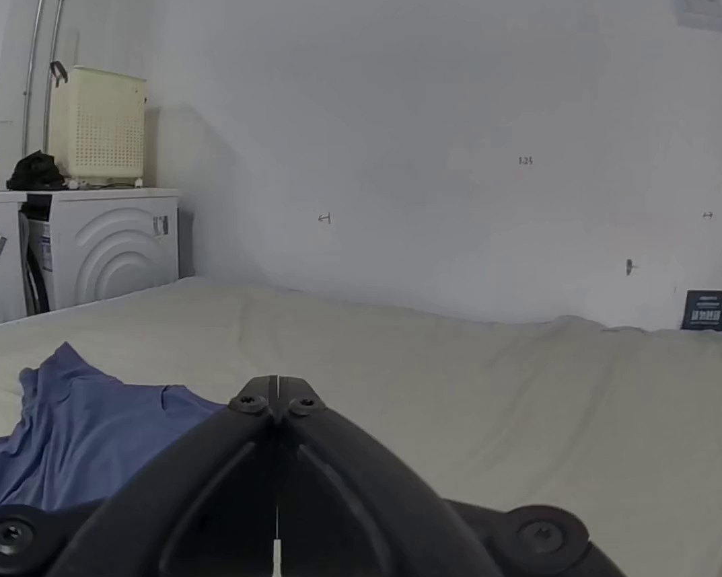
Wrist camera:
closer: the spot at (x=352, y=83) or the spot at (x=60, y=203): the spot at (x=60, y=203)
range the spot at (x=394, y=116) to the spot at (x=118, y=26): 174.3 cm
closer one (the spot at (x=118, y=26), the spot at (x=375, y=130)): the spot at (x=375, y=130)
the spot at (x=453, y=261) depth (from camera): 116.0 cm
the spot at (x=153, y=265) depth value: 128.2 cm
depth to the spot at (x=394, y=116): 112.2 cm
d(the spot at (x=453, y=261), the spot at (x=352, y=83)): 66.1 cm
